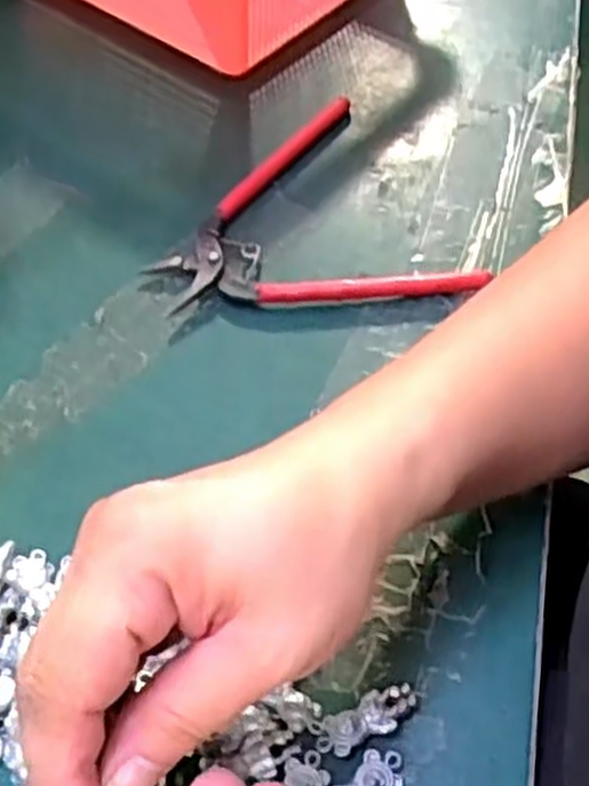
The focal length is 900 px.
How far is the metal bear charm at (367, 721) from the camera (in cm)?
28.6
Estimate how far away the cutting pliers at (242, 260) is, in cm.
40.8
